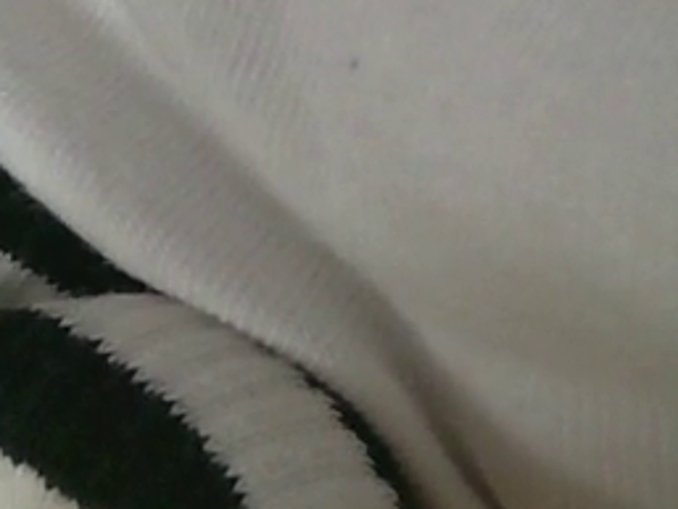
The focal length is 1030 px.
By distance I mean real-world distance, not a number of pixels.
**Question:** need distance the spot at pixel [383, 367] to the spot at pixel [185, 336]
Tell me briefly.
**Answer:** Just about 1.4 centimeters.

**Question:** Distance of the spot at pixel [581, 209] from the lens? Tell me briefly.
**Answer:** 5.9 centimeters from the camera.

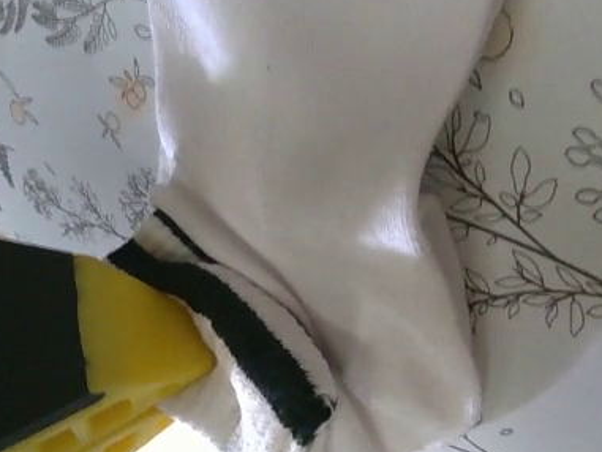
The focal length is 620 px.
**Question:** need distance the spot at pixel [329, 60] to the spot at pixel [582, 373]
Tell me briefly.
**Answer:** Just about 7.4 centimeters.

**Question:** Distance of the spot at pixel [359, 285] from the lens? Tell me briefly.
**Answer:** 12.8 centimeters from the camera.

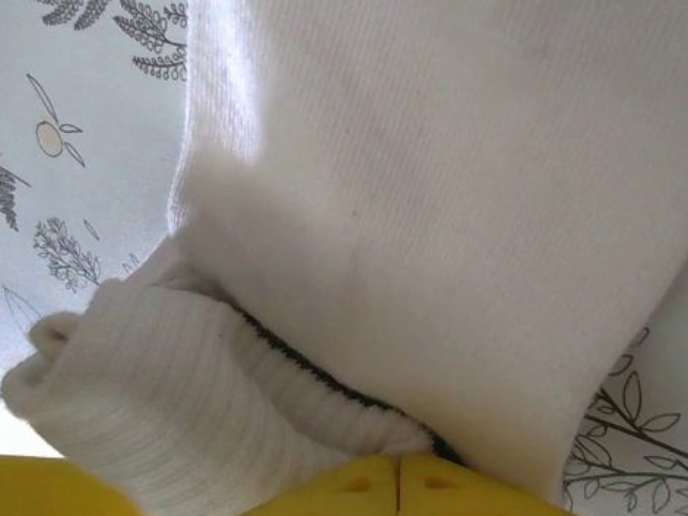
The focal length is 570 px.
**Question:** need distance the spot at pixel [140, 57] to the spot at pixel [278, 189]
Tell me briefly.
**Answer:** Just about 4.4 centimeters.

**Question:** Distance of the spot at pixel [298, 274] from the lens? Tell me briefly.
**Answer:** 9.2 centimeters from the camera.

